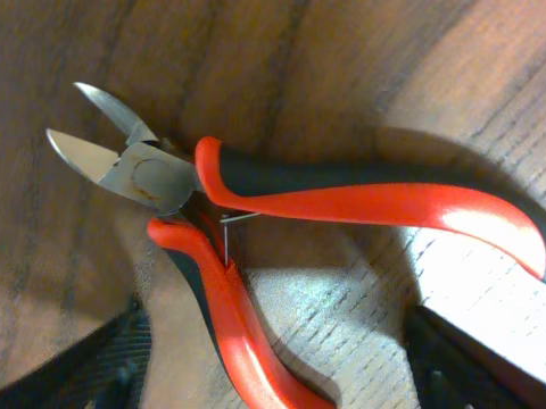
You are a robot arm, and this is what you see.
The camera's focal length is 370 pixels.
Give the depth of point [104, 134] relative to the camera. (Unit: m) 0.077 metres
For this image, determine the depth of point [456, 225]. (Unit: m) 0.070 metres
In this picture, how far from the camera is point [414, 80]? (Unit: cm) 7.2 centimetres
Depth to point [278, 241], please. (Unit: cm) 8.6 centimetres
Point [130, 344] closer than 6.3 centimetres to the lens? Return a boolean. false
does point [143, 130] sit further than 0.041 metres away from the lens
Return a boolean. true
